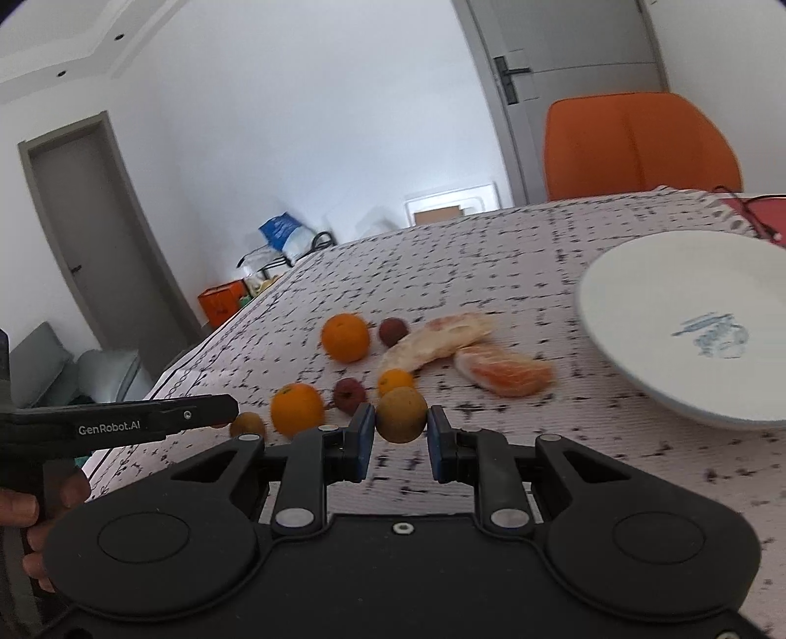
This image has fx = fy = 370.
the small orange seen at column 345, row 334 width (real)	4.0 cm
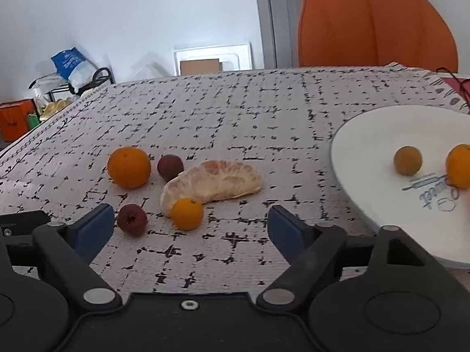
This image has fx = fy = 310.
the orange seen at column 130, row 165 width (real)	4.2 cm
